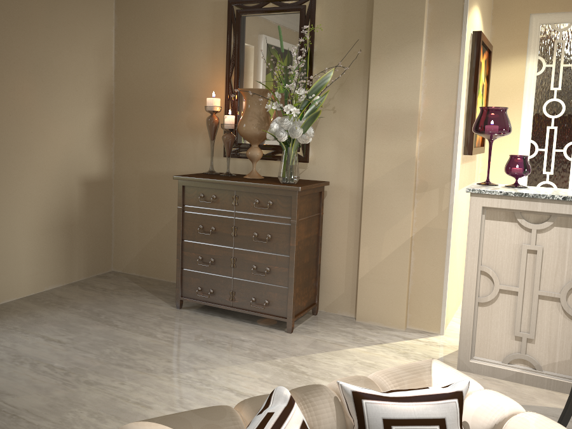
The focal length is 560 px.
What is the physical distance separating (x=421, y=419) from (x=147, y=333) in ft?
6.98

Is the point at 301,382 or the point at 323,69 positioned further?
the point at 323,69

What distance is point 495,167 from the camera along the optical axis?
399cm

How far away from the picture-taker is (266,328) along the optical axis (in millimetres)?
3160

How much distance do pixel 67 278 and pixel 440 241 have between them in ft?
8.04

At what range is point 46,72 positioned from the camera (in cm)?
346

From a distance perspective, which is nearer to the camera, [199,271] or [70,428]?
[70,428]

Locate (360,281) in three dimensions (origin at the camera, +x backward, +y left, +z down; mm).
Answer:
(-3310, -430, 391)

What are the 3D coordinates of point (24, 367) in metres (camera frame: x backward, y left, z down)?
(-2.54, 1.18, 0.69)

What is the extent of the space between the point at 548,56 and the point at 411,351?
2.24m

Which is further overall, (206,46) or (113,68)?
(113,68)

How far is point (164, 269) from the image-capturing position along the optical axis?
13.1 ft

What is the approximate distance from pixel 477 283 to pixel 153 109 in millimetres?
2422

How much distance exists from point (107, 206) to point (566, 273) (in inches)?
118

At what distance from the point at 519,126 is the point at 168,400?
2.94m

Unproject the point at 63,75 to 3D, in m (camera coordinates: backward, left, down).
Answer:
(-3.58, 1.44, -0.90)

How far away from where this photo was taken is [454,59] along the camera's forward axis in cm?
299

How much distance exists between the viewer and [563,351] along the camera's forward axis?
256 centimetres

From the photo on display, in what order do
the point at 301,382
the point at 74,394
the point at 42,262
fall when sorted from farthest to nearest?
the point at 42,262
the point at 301,382
the point at 74,394

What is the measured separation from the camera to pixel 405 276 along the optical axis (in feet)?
10.5

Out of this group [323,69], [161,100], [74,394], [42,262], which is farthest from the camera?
[161,100]

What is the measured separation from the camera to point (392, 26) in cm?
305

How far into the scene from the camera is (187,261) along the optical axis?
11.0 ft
